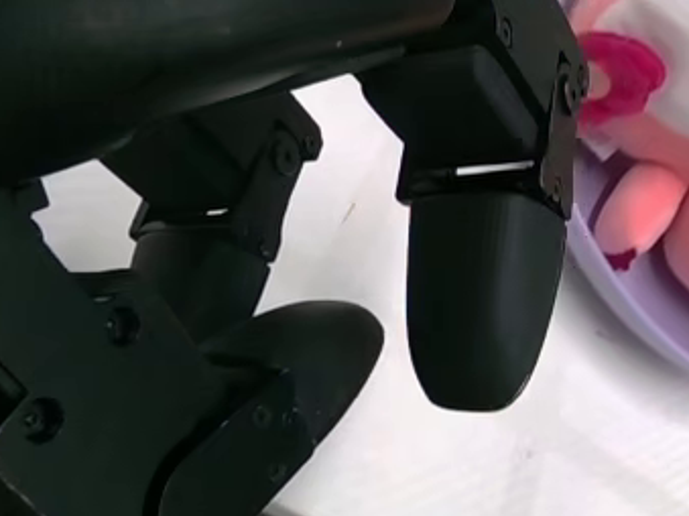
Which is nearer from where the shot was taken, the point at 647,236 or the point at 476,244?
the point at 476,244

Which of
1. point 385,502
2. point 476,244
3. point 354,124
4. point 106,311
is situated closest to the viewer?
point 106,311

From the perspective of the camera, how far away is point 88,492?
8.5 centimetres

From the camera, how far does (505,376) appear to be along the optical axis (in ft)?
0.38

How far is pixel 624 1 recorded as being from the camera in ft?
0.87

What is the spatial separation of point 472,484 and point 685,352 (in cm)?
10.1

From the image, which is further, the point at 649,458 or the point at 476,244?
the point at 649,458

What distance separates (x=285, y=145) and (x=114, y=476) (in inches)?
3.09

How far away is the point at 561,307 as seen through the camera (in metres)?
0.30

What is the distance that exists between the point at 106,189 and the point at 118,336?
6.13 inches

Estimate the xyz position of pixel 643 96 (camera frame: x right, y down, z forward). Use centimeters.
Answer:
(10.4, -5.7, 26.9)

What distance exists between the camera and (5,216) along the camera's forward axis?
0.08 metres

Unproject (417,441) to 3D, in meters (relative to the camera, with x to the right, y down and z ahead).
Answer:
(0.024, 0.058, 0.257)

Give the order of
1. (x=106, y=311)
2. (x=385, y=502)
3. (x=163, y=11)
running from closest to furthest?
1. (x=163, y=11)
2. (x=106, y=311)
3. (x=385, y=502)

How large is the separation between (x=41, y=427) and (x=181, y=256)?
0.06 meters

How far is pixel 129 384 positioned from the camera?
0.292 feet

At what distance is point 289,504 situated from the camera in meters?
0.23

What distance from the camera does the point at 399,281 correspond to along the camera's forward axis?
272mm

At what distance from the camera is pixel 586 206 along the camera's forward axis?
0.31 metres

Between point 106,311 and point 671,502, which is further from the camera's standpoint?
point 671,502

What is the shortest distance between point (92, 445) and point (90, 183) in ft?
0.53

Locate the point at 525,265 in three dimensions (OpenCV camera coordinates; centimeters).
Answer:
(2.7, 0.1, 11.8)

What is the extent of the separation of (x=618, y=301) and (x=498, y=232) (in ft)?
0.62
